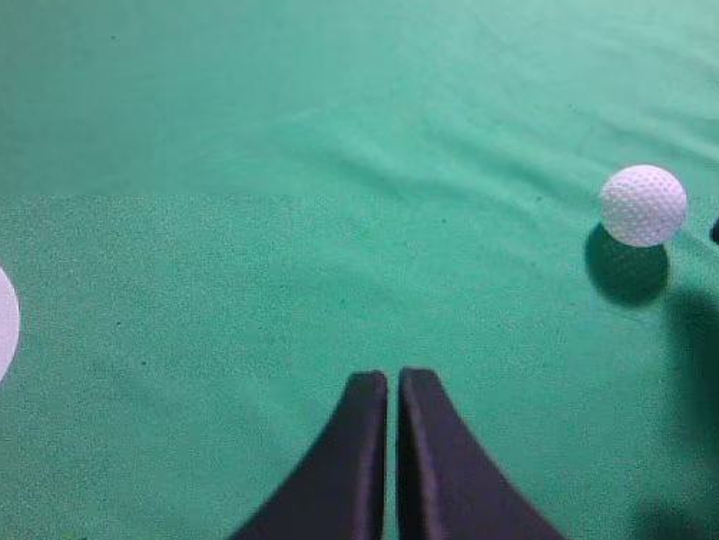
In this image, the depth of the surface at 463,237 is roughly 346 millimetres.
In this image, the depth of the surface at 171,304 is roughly 323 millimetres.
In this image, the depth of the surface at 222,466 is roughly 284 millimetres.
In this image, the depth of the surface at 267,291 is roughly 328 millimetres.
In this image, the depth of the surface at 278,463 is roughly 285 millimetres.
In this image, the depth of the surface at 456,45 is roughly 424 millimetres.
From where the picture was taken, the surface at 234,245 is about 341 millimetres away.
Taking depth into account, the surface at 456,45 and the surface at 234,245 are 192 millimetres apart.
